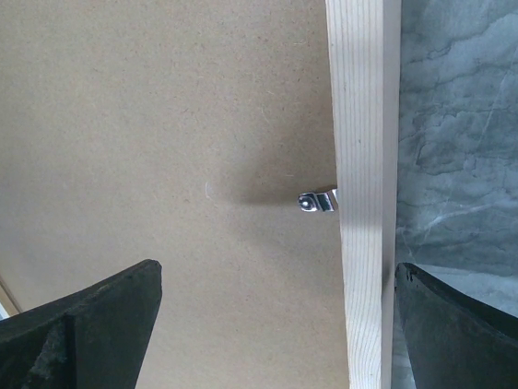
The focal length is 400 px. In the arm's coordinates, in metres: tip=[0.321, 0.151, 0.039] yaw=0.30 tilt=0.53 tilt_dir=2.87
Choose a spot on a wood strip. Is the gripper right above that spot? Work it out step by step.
Wood strip: pixel (364, 20)
Spot straight below the gripper: (305, 234)
Offset right in the picture ≈ 0.021 m
Offset up in the picture ≈ 0.084 m
Picture right, in the arm's axes = (cos(yaw), sin(yaw)) = (cos(0.30), sin(0.30)) = (0.955, 0.296)
Picture up, in the arm's axes = (-sin(yaw), cos(yaw)) = (-0.296, 0.955)
Move = offset right × picture right + offset up × picture up = 0.021 × (0.955, 0.296) + 0.084 × (-0.296, 0.955) = (-0.005, 0.086) m
Goal = tip + move = (0.321, 0.151) + (-0.005, 0.086) = (0.316, 0.237) m
Distance to move = √((-0.005)² + 0.086²) = 0.086 m
Lined up (within 0.02 m)? 0.086 ≥ 0.02, so no
